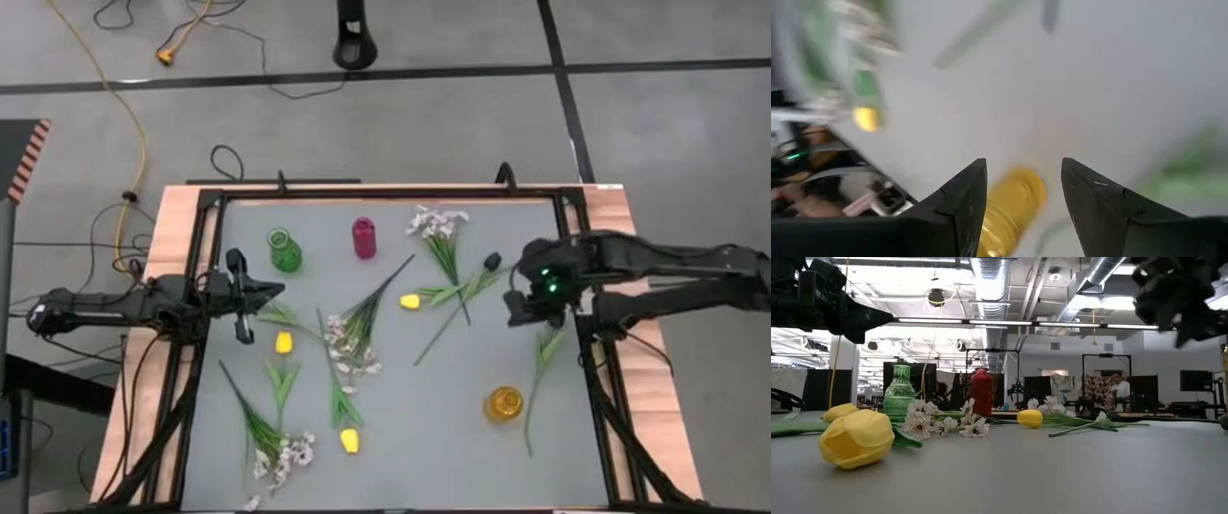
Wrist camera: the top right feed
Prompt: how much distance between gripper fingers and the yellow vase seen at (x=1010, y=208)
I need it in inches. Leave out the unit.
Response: 6.3

